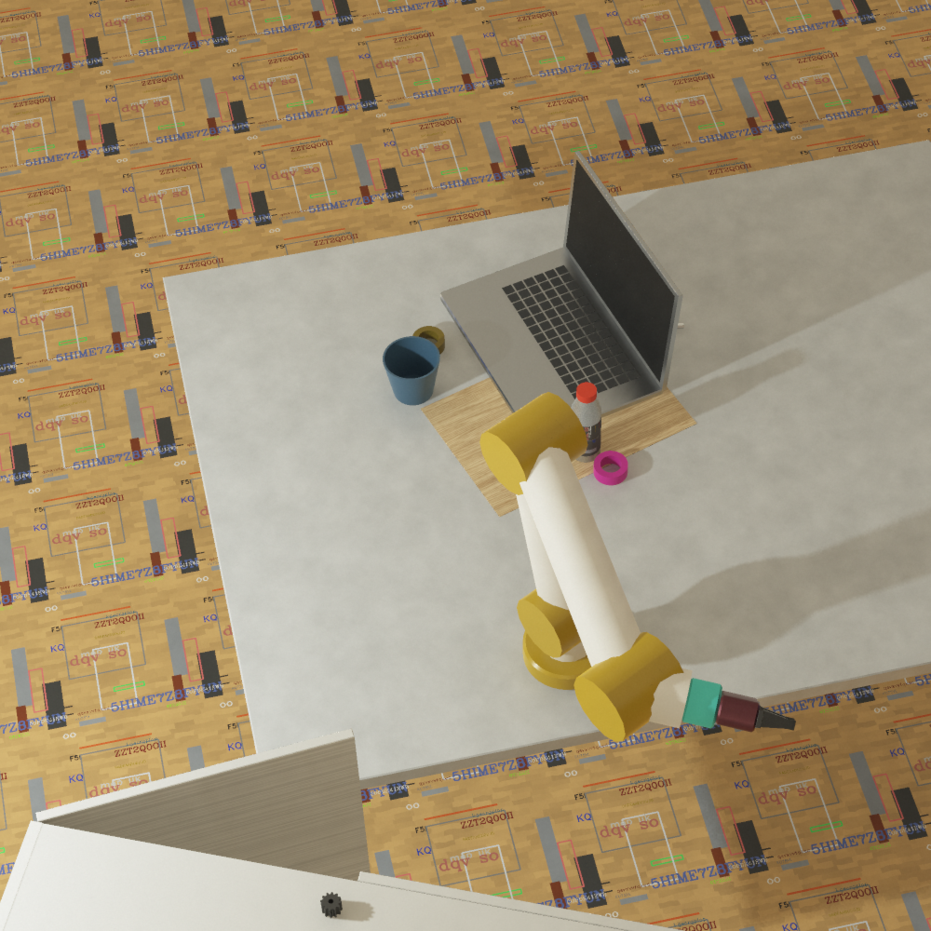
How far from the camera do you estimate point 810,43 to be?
521.1cm

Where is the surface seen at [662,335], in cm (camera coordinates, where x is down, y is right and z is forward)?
(-19.7, 29.9, 374.5)

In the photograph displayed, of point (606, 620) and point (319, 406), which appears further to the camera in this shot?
point (319, 406)

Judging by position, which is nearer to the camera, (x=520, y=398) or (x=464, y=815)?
(x=520, y=398)

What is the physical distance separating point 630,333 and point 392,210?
1.200 metres

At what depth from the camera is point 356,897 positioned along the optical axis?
10.018ft

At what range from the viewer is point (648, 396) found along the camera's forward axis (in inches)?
149.77

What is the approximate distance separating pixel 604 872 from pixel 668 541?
0.664 m

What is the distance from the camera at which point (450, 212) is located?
194.25 inches

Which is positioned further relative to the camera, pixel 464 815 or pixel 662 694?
pixel 464 815

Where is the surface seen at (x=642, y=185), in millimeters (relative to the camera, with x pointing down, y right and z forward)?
(-563, 357, 4966)

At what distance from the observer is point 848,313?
3.912 meters

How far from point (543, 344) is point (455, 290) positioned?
18.1 centimetres

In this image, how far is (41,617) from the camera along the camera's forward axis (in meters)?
4.351

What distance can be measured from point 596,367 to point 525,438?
679 millimetres

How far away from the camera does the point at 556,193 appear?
16.272 feet

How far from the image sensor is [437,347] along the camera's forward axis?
3.789 m
